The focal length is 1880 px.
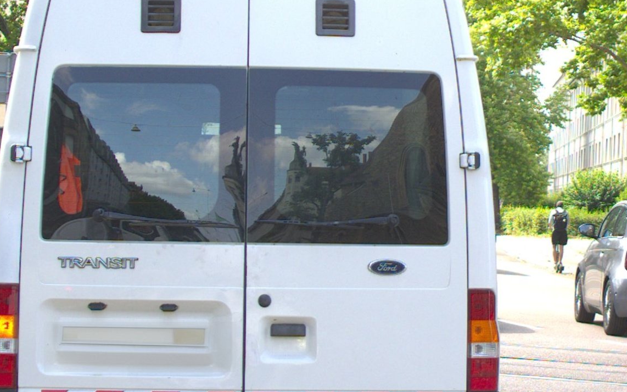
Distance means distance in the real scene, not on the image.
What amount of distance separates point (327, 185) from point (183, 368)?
2726 millimetres

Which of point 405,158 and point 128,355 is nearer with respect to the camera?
point 128,355

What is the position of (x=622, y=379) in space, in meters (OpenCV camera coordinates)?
(2.44, 1.43, 14.80)

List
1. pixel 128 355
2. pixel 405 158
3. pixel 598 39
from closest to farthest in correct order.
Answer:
pixel 128 355, pixel 405 158, pixel 598 39

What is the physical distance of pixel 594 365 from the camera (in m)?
15.9

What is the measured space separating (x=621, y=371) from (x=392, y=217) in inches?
258

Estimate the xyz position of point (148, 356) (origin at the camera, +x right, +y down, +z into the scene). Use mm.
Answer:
(-596, 575, 6811)

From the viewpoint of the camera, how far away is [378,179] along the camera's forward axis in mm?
9406

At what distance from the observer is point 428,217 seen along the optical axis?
766 centimetres

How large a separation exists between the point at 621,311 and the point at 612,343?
1757mm

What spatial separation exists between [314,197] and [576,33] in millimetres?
52324

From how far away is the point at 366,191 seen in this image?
941cm

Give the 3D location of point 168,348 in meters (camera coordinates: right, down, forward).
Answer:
(-0.52, 0.54, 6.76)

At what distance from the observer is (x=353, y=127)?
30.6ft

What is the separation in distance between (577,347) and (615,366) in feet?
6.83

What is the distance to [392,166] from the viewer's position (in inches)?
367

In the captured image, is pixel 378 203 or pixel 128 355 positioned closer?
pixel 128 355

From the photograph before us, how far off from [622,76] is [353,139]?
58.6 meters

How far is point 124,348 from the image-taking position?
6.76 m

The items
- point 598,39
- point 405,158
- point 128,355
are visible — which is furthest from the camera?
point 598,39

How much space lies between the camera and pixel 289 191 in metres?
9.36

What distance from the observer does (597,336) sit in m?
19.8

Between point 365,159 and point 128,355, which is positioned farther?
point 365,159
